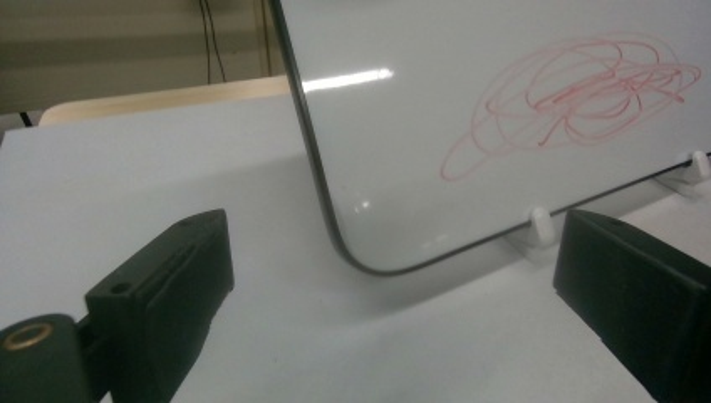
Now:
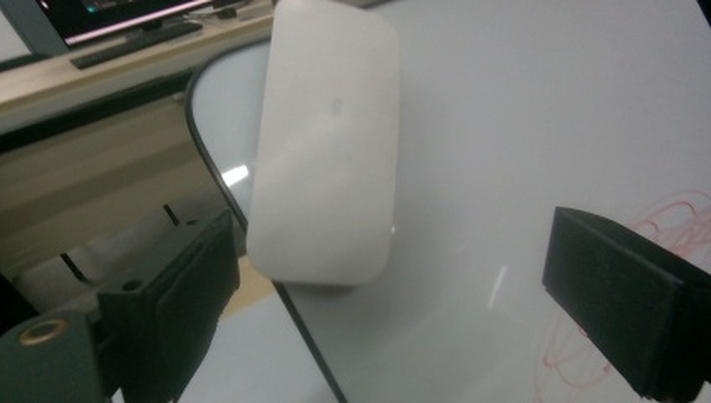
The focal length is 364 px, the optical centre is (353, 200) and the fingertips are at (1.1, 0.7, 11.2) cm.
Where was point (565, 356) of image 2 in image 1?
[507, 113]
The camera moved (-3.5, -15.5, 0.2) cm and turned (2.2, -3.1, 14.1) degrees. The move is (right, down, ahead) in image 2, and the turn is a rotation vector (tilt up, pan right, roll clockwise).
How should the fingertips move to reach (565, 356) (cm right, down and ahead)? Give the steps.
In image 1: (507, 113)
Lens distortion: small
Corrected for the turn = (507, 113) rotated by (-2.2, 3.1, -14.1) degrees = (504, 88)
Parallax in y = 88 - 356 = -268 px
Pixels from centre = 88 - 200 = -112 px
Depth = (focal length * move down - pixels from centre * move ahead) / parallax = (364 * (-15.5) - (-112) * 0.2) / (-268) = (-5642 - (-22.4)) / (-268) = -5619.6 / (-268) = 21.0 cm
Right of the camera ≈ 12.4 cm
Down from the camera ≈ 9.1 cm
From the fingertips = (right, down, depth) - fingertips = (12.4, 9.1, 21.0) - (1.1, 0.7, 11.2) = (11.3, 8.4, 9.8) cm
Is that point where the fingertips would close? no
